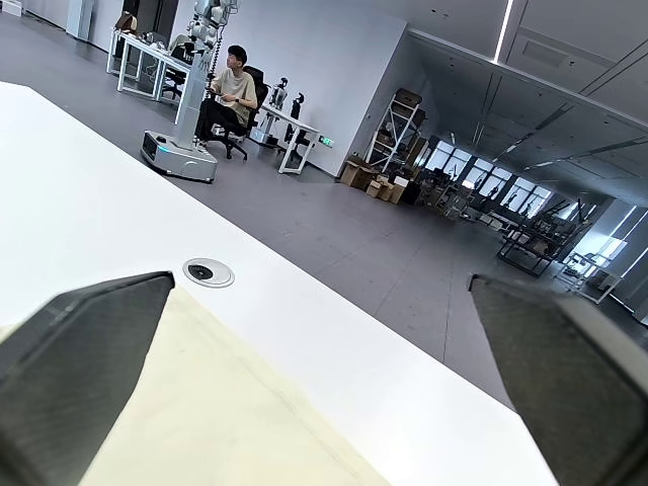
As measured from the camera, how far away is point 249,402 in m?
0.24

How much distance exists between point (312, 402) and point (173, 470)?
11.6 cm

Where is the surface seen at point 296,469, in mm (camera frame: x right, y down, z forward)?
(-18, 144, 212)

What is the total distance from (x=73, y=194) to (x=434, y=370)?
0.51 m

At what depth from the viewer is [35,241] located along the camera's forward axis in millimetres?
292

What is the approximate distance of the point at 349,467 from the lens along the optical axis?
0.752 feet

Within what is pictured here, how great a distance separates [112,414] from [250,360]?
219 mm

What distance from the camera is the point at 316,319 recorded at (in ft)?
1.23

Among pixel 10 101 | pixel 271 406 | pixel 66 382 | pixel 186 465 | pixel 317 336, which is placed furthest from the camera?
pixel 10 101

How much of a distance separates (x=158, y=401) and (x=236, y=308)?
0.422 feet

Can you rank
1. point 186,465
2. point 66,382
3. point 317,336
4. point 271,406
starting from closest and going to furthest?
point 66,382
point 186,465
point 271,406
point 317,336

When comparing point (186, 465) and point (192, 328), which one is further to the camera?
point (192, 328)

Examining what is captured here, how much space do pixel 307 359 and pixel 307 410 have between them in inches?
2.23

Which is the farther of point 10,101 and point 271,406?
point 10,101

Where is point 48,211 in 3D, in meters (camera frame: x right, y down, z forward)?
(-0.304, -0.054, 0.339)

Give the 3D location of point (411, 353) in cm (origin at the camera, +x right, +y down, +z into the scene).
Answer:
(11.4, 12.1, 39.6)

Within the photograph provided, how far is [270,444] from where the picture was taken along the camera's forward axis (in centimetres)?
21.9

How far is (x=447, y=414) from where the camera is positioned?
1.061 ft

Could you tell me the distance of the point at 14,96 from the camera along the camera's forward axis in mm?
602

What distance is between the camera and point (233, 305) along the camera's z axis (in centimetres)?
33.2

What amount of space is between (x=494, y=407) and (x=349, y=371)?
0.638 ft

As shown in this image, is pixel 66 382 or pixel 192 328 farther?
pixel 192 328

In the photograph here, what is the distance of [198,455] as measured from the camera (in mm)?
193
